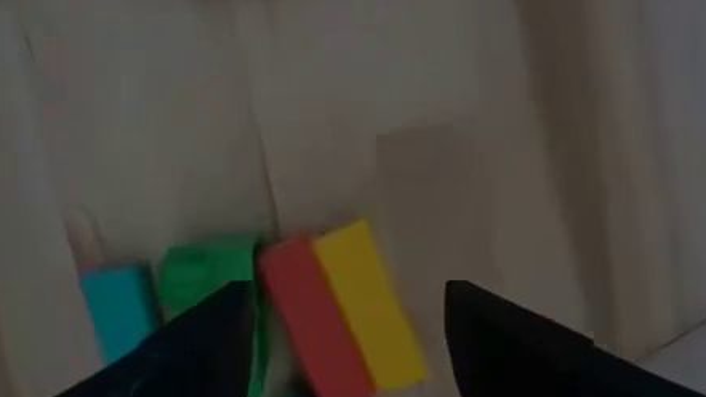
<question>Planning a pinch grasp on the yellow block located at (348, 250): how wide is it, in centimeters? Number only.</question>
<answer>2.2</answer>
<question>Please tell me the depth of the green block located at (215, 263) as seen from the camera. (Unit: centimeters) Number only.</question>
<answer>20.6</answer>
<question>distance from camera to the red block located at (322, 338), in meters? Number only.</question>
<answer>0.222</answer>
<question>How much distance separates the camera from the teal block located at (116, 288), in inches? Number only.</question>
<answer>8.5</answer>
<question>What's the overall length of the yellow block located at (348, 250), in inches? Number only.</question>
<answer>2.9</answer>
